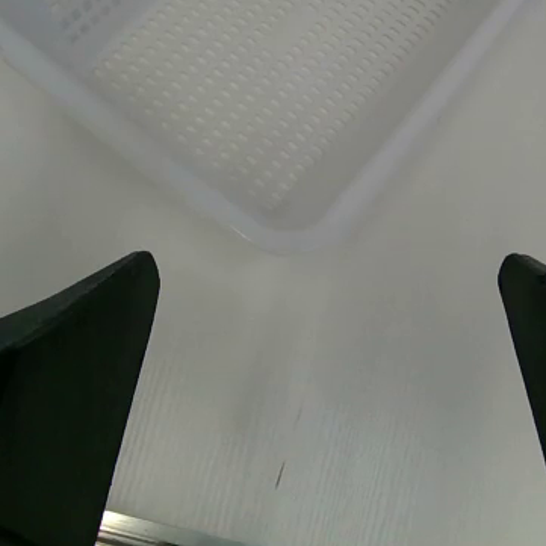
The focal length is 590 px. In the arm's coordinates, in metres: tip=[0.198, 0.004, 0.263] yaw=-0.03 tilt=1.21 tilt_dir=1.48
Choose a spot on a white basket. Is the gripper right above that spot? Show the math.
White basket: pixel (256, 5)
Spot straight below the gripper: (270, 354)
Gap right in the picture ≈ -0.027 m
Gap up in the picture ≈ 0.269 m
Picture right, in the arm's axes = (cos(yaw), sin(yaw)) = (cos(-0.03), sin(-0.03)) = (1.000, -0.030)
Picture up, in the arm's axes = (-sin(yaw), cos(yaw)) = (0.030, 1.000)
Move = gap right × picture right + gap up × picture up = -0.027 × (1.000, -0.030) + 0.269 × (0.030, 1.000) = (-0.019, 0.270) m
New position = tip + move = (0.198, 0.004) + (-0.019, 0.270) = (0.179, 0.274) m
Distance to move = √((-0.019)² + 0.270²) = 0.271 m
Lined up (within 0.02 m)? 0.271 ≥ 0.02, so no
